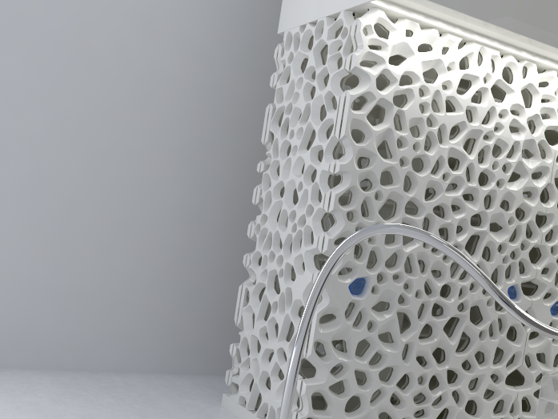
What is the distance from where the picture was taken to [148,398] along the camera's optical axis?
5.73m

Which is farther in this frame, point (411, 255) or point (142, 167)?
point (142, 167)

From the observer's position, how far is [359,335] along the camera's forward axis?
4941 millimetres

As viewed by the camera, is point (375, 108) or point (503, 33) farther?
point (375, 108)

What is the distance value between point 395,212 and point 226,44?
8.67 ft

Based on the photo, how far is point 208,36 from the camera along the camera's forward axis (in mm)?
6718

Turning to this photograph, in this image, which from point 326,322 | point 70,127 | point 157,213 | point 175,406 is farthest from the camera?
point 157,213

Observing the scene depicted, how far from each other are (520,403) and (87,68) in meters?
4.61

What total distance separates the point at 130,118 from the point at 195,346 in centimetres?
223

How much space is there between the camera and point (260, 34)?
6.97 meters

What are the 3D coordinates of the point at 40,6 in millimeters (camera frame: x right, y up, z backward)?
(-1989, 1694, -6008)

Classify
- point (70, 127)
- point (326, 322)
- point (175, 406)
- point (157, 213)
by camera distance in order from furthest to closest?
point (157, 213), point (70, 127), point (175, 406), point (326, 322)

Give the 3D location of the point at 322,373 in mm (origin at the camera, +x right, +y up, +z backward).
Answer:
(298, -1129, -4845)

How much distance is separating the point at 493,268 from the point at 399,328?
869mm

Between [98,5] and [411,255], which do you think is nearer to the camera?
[411,255]

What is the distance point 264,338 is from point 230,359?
5.50 feet

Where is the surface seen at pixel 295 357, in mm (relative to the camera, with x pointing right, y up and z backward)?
(89, -781, -3717)

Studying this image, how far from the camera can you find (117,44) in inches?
249

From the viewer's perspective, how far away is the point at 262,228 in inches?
223

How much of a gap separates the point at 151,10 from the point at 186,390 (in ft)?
11.2

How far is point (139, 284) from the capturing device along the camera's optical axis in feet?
21.4

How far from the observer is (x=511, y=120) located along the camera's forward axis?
18.0ft

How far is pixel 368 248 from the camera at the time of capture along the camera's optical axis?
4.94 m
